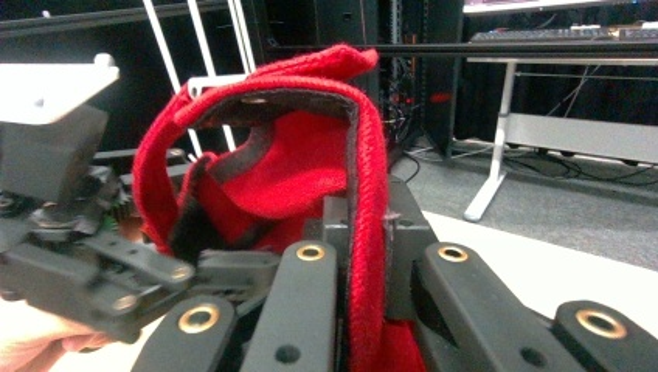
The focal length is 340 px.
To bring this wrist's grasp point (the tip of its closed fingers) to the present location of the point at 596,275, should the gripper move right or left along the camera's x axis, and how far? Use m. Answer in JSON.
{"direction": "right", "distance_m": 0.357}

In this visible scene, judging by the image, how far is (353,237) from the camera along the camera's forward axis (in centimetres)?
7.5

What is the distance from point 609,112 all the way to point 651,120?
0.165 metres

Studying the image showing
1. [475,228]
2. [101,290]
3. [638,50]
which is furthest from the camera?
[638,50]

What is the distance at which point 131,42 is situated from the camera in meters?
1.130

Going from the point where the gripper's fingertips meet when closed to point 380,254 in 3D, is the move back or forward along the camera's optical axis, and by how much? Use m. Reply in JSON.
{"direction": "back", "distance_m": 0.037}

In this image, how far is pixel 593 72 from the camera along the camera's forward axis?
1608 millimetres

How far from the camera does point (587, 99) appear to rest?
5.475ft

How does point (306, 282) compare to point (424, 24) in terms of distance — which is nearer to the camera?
point (306, 282)

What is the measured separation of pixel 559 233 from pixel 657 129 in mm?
528

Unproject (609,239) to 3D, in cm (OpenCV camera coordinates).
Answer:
(113.8, 22.0, 135.6)

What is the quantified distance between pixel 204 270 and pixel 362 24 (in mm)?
1586

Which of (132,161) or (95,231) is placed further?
(132,161)

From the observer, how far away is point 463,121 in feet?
7.150

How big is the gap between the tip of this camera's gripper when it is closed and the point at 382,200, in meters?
0.036

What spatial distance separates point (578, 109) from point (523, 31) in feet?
2.180

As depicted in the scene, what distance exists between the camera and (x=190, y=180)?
5.88 inches

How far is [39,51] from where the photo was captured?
3.132ft

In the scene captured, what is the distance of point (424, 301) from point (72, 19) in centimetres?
128.5

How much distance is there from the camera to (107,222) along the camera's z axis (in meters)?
0.164

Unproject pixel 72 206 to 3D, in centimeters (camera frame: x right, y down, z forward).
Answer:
(-11.7, 1.0, 15.3)

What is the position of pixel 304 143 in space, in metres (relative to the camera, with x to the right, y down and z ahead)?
(-0.009, -0.016, 0.125)

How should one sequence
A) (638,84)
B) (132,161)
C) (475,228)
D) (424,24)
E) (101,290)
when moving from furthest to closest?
(424,24) > (638,84) > (475,228) > (132,161) > (101,290)

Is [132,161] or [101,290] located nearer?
[101,290]

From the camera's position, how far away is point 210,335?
5.1 centimetres

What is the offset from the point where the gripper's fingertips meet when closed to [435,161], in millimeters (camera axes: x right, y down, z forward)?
(649, -151, 1965)

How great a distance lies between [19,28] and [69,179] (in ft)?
3.625
